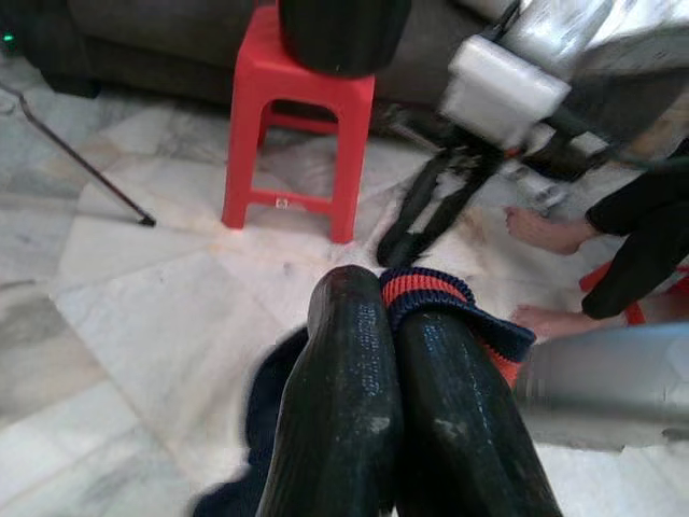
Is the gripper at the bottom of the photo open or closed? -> Closed, pinching some fabric
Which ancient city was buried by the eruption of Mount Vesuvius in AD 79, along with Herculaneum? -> Pompeii
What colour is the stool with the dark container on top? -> Red
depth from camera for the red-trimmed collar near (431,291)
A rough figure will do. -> The red-trimmed collar near (431,291) sits 0.07 metres from the camera.
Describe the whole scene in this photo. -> A black gripper holds a piece of navy fabric with a ribbed red and navy striped edge above a pale, marble-like tiled floor. Behind it are a red plastic stool with a dark container on top, a dark sofa, and another gripper with black fingers. On the right, a person's bare feet and dark-clothed legs are visible.
